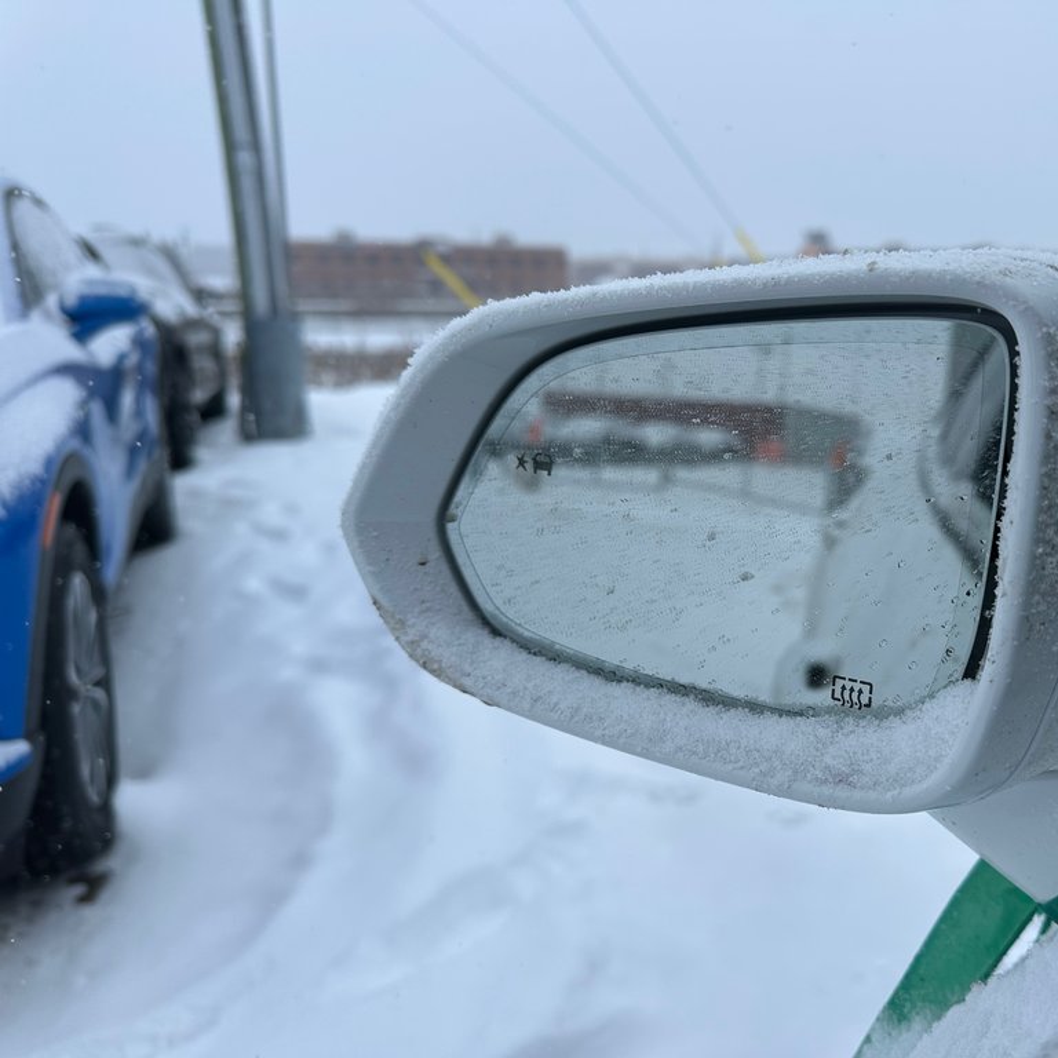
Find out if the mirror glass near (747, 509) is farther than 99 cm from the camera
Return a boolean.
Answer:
false
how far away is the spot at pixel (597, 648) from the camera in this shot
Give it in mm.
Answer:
441 mm
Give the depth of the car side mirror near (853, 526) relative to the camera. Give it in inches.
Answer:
14.7 in
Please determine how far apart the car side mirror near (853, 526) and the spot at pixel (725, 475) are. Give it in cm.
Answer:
4.8 cm
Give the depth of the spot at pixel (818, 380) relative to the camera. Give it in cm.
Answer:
38.3 cm
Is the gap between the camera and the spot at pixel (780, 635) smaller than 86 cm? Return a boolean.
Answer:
true
